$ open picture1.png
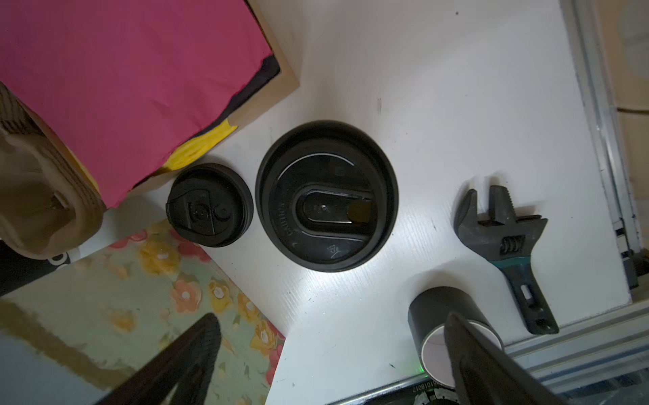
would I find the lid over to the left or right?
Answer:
left
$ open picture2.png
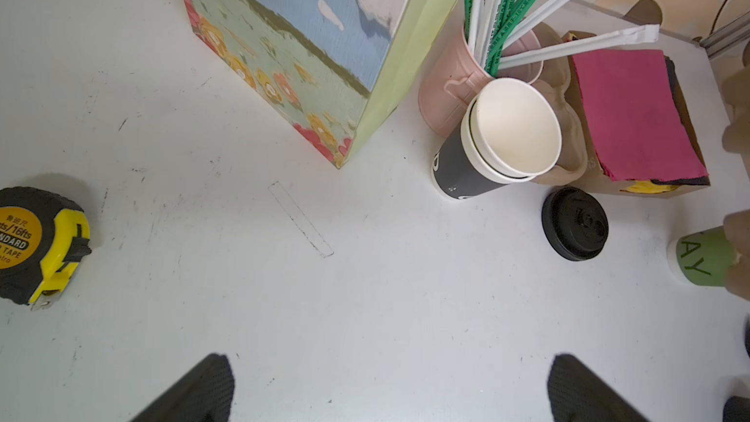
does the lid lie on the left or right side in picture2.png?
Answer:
right
